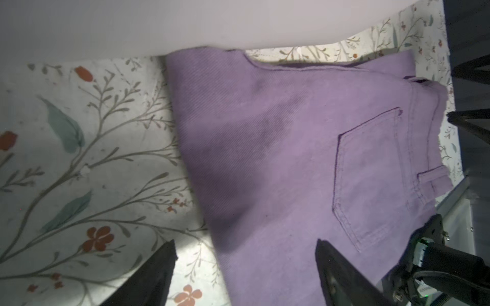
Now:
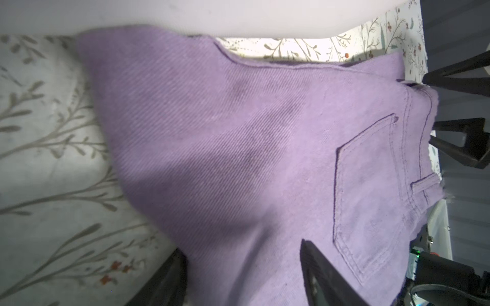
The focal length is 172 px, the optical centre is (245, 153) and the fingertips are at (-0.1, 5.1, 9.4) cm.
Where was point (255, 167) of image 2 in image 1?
[267, 142]
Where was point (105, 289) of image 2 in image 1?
[169, 215]
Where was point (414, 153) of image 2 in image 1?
[421, 146]
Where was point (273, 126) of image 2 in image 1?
[282, 113]
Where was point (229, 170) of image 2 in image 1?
[248, 142]
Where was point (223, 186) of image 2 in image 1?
[244, 153]
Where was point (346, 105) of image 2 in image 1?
[347, 99]
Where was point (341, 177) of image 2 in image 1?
[341, 158]
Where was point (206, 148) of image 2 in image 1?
[234, 126]
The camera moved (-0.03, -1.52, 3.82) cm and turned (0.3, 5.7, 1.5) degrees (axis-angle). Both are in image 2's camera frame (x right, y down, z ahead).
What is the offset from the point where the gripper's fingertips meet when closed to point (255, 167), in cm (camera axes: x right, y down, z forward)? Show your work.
Same point in image 1: (267, 142)
Lens distortion: small
Without the rotation = (267, 142) rotated by (-0.3, -5.7, -1.5) degrees = (249, 143)
Shift in y = 143 - 167 = -24 px
Pixels from centre = 143 - 153 = -10 px
Depth = (focal length * move down - pixels from centre * move ahead) / shift = (172 * (-1.52) - (-10) * 3.82) / (-24) = (-261.44 - (-38.2)) / (-24) = -223.24 / (-24) = 9.3 cm
Right of the camera = (x - centre x) * depth / focal length = (255 - 245) * 9.3 / 172 = 0.5 cm
Down from the camera = (y - centre y) * depth / focal length = (167 - 153) * 9.3 / 172 = 0.8 cm
Offset = (right, down, depth) - fingertips = (0.5, 0.8, 9.3) - (-0.1, 5.1, 9.4) = (0.6, -4.3, -0.1) cm
Would the fingertips close on that exact spot? no
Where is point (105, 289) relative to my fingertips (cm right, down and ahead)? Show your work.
Same point in image 1: (169, 215)
Lens distortion: small
Without the rotation = (169, 215) rotated by (-0.3, -5.7, -1.5) degrees = (149, 222)
Shift in y = 222 - 289 = -67 px
Pixels from centre = 222 - 153 = 69 px
Depth = (focal length * move down - pixels from centre * move ahead) / shift = (172 * (-1.52) - 69 * 3.82) / (-67) = (-261.44 - 263.58) / (-67) = -525.02 / (-67) = 7.8 cm
Right of the camera ≈ -6.4 cm
Down from the camera ≈ 5.8 cm
Offset = (right, down, depth) - fingertips = (-6.4, 5.8, 7.8) - (-0.1, 5.1, 9.4) = (-6.3, 0.7, -1.6) cm
Would the fingertips close on that exact spot? no
